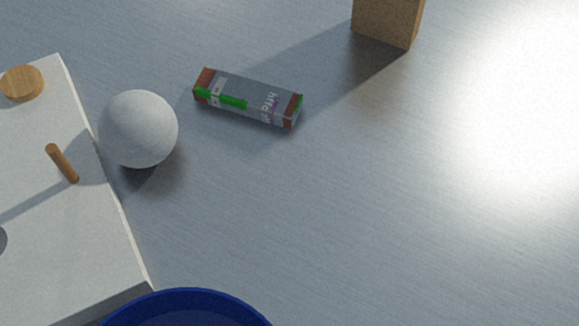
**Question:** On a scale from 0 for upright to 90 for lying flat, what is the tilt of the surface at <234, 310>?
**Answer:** Roughly 23°

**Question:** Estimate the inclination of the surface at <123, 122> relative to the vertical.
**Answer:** Roughly 66°

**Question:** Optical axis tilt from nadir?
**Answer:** Roughly 29°

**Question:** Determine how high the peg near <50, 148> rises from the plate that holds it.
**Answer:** Roughly 4 centimeters

